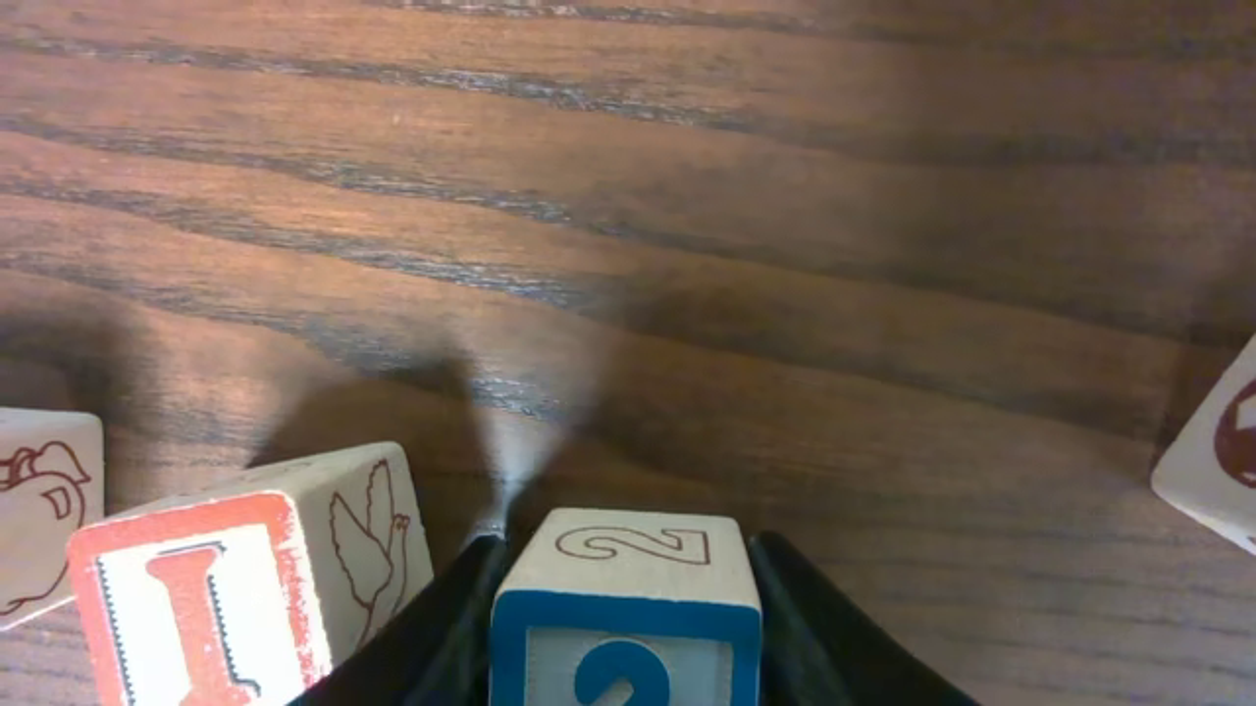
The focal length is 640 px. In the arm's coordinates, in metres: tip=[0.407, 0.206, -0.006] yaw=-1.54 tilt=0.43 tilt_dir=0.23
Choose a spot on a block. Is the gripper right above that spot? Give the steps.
Block: at (625, 608)
Where the gripper would land: (620, 583)
Offset right in the image ≈ 0.003 m
Offset up in the image ≈ 0.007 m (as if seen from straight overhead; perspective puts the point's pixel below the landing spot)
Image right, in the arm's axes = (cos(yaw), sin(yaw)) = (cos(-1.54), sin(-1.54)) = (0.031, -1.000)
Image up, in the arm's axes = (-sin(yaw), cos(yaw)) = (1.000, 0.031)
Move = offset right × image right + offset up × image up = 0.003 × (0.031, -1.000) + 0.007 × (1.000, 0.031) = (0.007, -0.003) m
Target = tip + move = (0.407, 0.206) + (0.007, -0.003) = (0.414, 0.203) m
Length of the move = √(0.007² + (-0.003)²) = 0.008 m
Lined up (within 0.02 m)? 0.008 < 0.02, so yes
